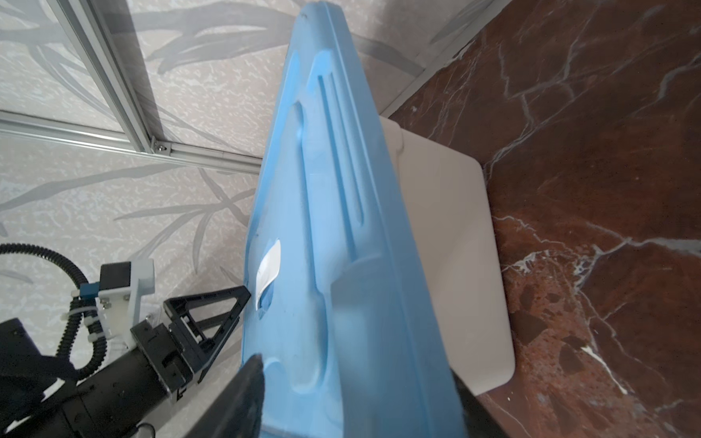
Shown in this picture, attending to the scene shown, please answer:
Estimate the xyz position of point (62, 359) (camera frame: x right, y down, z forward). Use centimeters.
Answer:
(-24.5, 11.1, 22.1)

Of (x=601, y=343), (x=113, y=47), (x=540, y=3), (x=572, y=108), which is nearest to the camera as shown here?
(x=601, y=343)

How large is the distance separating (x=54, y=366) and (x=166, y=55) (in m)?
0.354

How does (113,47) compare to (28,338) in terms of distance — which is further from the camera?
(113,47)

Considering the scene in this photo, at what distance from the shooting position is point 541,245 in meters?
0.210

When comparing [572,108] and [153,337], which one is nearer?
[572,108]

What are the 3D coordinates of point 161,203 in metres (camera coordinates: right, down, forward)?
(-0.412, -0.031, 0.568)

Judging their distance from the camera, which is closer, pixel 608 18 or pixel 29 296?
pixel 608 18

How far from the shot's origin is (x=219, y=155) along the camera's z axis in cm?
60.9

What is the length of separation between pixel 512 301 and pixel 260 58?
0.402 m

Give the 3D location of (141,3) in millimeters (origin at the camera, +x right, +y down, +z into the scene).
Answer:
(-235, -226, 288)

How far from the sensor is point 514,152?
235 millimetres

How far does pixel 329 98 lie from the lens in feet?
0.398

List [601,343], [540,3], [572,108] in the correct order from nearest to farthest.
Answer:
[601,343] → [572,108] → [540,3]

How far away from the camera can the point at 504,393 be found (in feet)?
0.738

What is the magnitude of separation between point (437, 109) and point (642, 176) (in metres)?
0.203

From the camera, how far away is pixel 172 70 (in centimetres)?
38.1

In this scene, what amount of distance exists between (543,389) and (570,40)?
24.1 cm

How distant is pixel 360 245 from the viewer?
0.296 ft

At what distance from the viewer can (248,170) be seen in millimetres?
647

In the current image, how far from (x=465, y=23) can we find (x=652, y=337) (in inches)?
12.56

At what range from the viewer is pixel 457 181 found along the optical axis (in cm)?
23.1

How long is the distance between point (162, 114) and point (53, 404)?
433 millimetres
